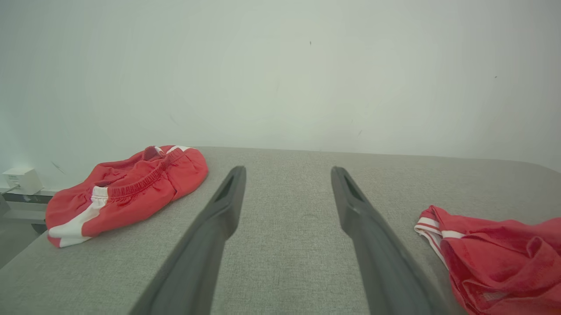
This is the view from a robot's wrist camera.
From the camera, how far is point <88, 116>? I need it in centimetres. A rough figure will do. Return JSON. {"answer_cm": 65}
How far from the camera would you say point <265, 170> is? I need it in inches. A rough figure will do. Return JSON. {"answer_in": 15}
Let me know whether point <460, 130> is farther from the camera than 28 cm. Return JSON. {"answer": true}
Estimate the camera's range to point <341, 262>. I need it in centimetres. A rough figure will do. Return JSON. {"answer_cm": 23}
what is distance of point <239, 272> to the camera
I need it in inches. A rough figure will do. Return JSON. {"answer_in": 9}
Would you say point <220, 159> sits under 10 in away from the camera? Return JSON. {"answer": false}
